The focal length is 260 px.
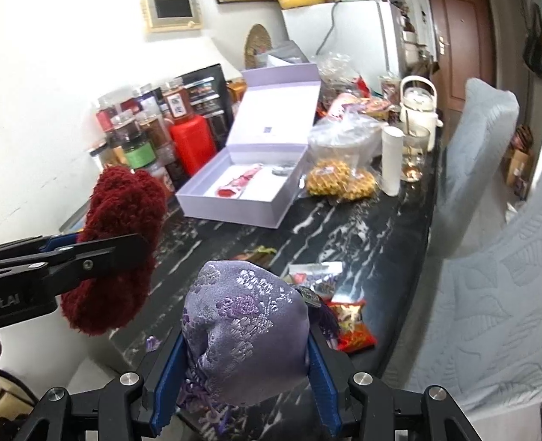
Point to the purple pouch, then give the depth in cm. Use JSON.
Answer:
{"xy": [247, 329], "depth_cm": 8.6}

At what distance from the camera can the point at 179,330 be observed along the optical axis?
9.7 centimetres

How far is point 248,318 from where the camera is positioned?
8.7 centimetres

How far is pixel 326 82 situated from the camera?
2.770 feet

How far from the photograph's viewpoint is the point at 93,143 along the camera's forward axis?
1.928 feet

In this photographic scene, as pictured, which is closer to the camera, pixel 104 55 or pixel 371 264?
pixel 371 264

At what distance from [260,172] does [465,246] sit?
2.226 feet

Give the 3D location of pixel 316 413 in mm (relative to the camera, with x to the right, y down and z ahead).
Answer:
(55, 204, 226)

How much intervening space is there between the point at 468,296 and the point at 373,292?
31.0cm

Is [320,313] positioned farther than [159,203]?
No

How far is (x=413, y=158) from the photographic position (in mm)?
473

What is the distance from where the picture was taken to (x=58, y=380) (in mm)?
535

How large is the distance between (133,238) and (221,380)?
0.281ft

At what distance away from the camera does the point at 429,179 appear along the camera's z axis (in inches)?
20.03

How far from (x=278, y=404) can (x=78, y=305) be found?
0.779 feet

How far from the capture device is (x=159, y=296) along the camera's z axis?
1.295ft

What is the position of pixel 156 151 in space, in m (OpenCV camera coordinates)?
(-0.275, -0.176, 0.589)

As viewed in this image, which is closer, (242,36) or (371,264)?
(371,264)
